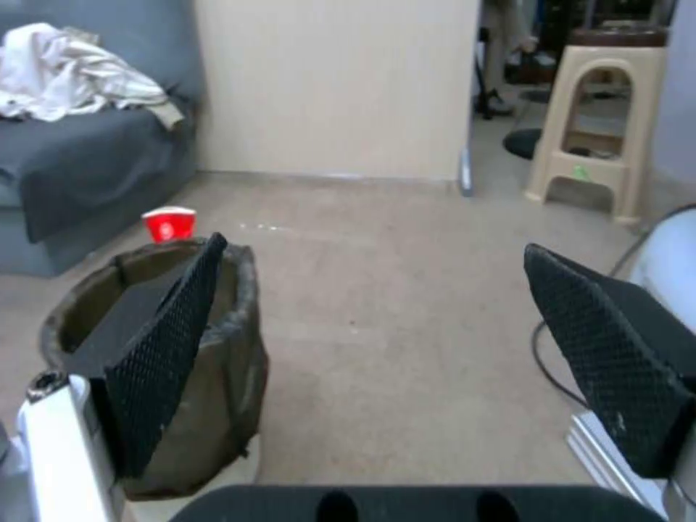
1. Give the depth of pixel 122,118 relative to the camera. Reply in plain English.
The distance between the lens and pixel 122,118 is 1.17 m.
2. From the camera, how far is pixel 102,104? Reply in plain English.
The range from the camera to pixel 102,104 is 1.21 m.
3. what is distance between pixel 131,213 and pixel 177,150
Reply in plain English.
The real-world distance between pixel 131,213 and pixel 177,150 is approximately 0.28 m.
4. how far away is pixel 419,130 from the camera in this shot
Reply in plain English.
The z-distance from the camera to pixel 419,130 is 1.48 m.
